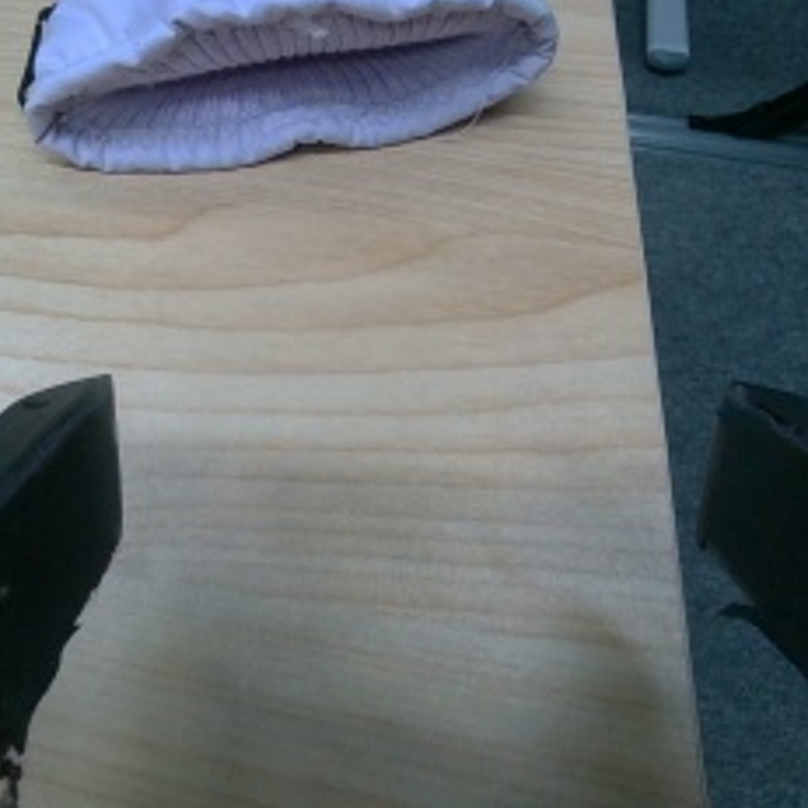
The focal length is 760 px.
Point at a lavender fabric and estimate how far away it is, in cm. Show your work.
Pixel: (204, 64)
Opposite edges: (33, 69), (543, 69)
Span in pixels = 543 - 33 = 510 px
True span ~ 11.4 cm
Distance = focal length * true span / span in pixels = 760 * 11.4 / 510 = 17.0 cm
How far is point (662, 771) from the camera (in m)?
0.101
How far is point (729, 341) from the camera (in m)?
0.949
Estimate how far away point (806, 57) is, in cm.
134.1
